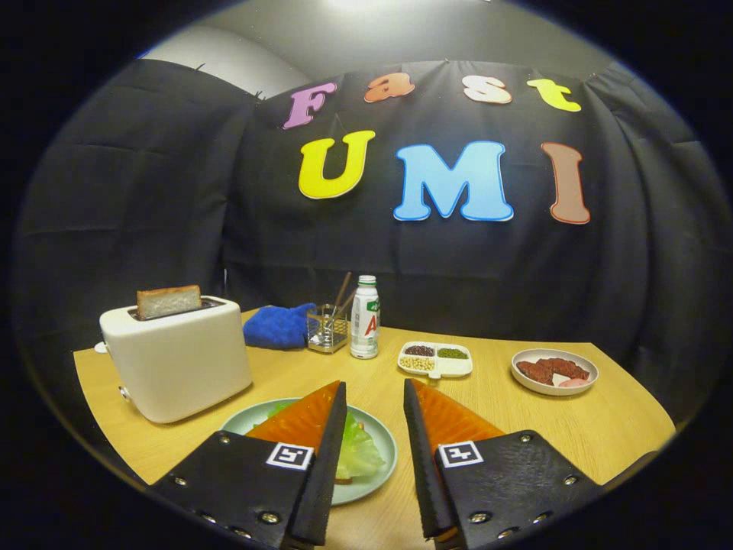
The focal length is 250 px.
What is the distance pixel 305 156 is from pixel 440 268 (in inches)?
27.98

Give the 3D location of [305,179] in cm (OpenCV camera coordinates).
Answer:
(-23.0, -41.6, 86.3)

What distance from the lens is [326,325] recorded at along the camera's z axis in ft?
1.787

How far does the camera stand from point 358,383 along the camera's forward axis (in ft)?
1.318

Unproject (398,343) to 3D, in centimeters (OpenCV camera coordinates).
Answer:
(8.1, 20.1, 61.8)

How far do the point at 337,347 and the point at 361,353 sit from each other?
0.219ft

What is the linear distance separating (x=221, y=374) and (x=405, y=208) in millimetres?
672

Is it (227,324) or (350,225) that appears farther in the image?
(350,225)

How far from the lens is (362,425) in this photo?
252 millimetres

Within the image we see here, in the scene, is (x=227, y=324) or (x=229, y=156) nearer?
(x=227, y=324)

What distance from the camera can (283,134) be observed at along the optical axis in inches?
36.44

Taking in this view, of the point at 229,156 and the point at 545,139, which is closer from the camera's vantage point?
the point at 545,139

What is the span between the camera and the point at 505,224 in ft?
2.015

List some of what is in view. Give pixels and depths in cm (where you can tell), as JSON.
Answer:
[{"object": "small round dish", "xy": [555, 372], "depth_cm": 35.3}, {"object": "white bottle", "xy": [365, 318], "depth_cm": 51.5}, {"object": "blue cloth", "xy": [278, 326], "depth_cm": 53.1}, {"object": "pale green plate", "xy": [370, 483]}, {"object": "white divided dish", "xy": [435, 359], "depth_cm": 48.6}, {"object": "wooden table", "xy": [563, 436]}]

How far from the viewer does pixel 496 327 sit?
644mm

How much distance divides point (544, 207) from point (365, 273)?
0.600m

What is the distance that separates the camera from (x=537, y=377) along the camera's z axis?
0.347 meters

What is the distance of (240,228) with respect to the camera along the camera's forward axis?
3.248ft
